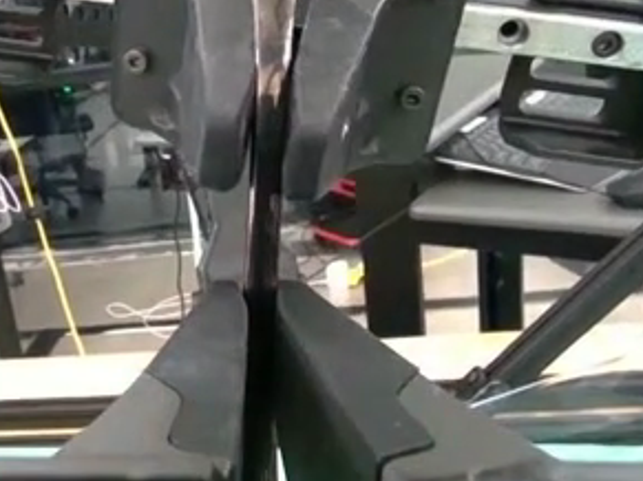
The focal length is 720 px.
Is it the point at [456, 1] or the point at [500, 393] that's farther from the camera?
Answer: I think the point at [500, 393].
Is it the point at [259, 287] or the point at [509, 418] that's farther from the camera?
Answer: I think the point at [509, 418].
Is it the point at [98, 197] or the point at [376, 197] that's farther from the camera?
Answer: I think the point at [98, 197].
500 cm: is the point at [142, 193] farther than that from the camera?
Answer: No
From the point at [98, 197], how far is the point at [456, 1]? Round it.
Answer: Roughly 359 cm.
